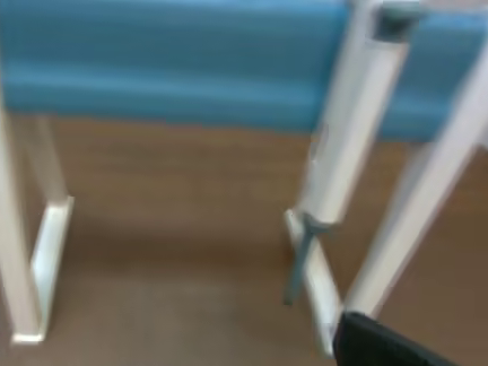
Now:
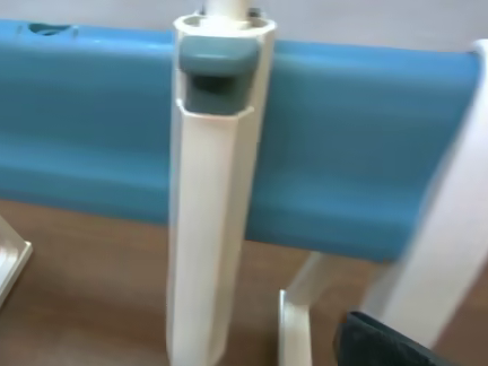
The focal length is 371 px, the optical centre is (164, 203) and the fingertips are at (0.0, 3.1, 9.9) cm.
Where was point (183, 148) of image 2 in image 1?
[373, 61]
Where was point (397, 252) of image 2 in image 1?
[432, 134]
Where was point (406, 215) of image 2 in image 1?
[441, 110]
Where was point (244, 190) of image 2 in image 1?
[390, 90]
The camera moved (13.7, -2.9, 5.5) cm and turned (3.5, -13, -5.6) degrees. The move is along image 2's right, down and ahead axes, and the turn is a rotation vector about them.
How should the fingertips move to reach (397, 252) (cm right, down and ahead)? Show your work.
Match in image 1: (432, 134)
Lens distortion: small
Without the rotation = (432, 134) rotated by (-3.5, 13, 5.6) degrees = (591, 181)
Disparity in x = 591 - 397 = 194 px
Pixels from centre = 591 - 164 = 427 px
Depth = (focal length · move right - pixels from centre · move ahead) / disparity = (371 · 13.7 - 427 · 5.5) / 194 = (5082.7 - 2348.5) / 194 = 2734.2 / 194 = 14.1 cm
Right of the camera = (x - centre x) · depth / focal length = (397 - 164) · 14.1 / 371 = 8.9 cm
Down from the camera = (y - centre y) · depth / focal length = (252 - 203) · 14.1 / 371 = 1.9 cm
Offset = (right, down, depth) - fingertips = (8.9, 1.9, 14.1) - (0.0, 3.1, 9.9) = (8.9, -1.2, 4.2) cm
Would the fingertips close on that exact spot? no
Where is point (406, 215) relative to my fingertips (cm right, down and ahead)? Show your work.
Match in image 1: (441, 110)
Lens distortion: small
Without the rotation = (441, 110) rotated by (-3.5, 13, 5.6) degrees = (606, 153)
Disparity in x = 606 - 406 = 200 px
Pixels from centre = 606 - 164 = 442 px
Depth = (focal length · move right - pixels from centre · move ahead) / disparity = (371 · 13.7 - 442 · 5.5) / 200 = (5082.7 - 2431) / 200 = 2651.7 / 200 = 13.3 cm
Right of the camera = (x - centre x) · depth / focal length = (406 - 164) · 13.3 / 371 = 8.7 cm
Down from the camera = (y - centre y) · depth / focal length = (215 - 203) · 13.3 / 371 = 0.4 cm
Offset = (right, down, depth) - fingertips = (8.7, 0.4, 13.3) - (0.0, 3.1, 9.9) = (8.7, -2.7, 3.4) cm
Would the fingertips close on that exact spot? no
